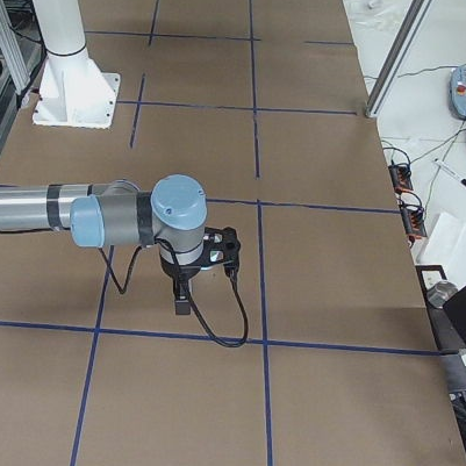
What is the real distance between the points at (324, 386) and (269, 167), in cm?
63.6
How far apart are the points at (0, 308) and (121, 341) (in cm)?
31.5
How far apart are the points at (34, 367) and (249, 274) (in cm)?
56.2
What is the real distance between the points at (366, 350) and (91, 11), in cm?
164.3
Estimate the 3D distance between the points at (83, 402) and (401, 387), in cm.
70.2
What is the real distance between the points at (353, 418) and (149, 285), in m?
0.543
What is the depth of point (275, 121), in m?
1.438
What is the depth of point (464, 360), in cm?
106.7
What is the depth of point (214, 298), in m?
1.067
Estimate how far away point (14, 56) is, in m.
1.333
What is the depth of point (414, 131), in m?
1.559
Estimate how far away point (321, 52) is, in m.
1.646
